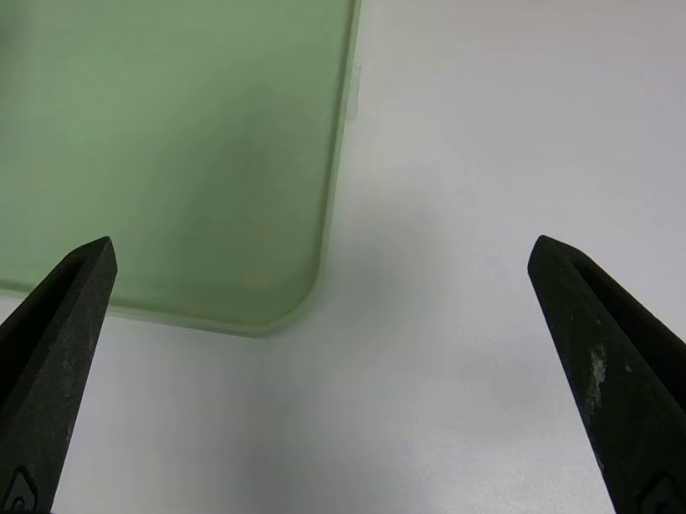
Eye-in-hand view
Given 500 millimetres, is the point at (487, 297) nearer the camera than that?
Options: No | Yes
Yes
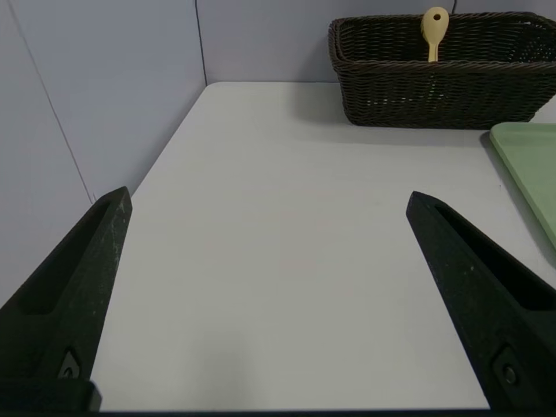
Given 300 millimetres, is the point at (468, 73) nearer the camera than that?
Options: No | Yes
No
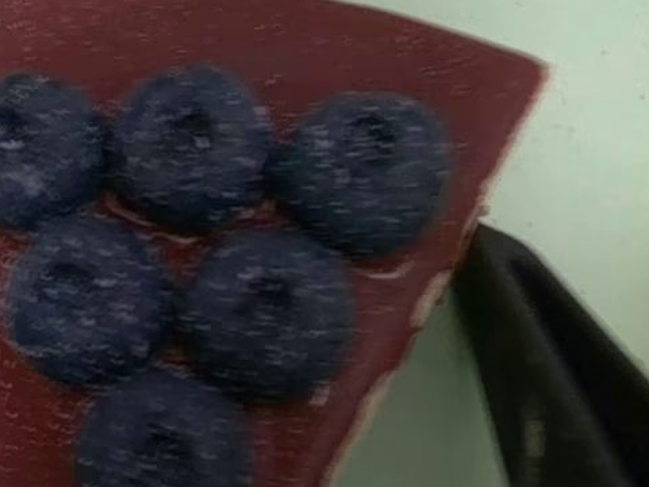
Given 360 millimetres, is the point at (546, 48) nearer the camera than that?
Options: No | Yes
Yes
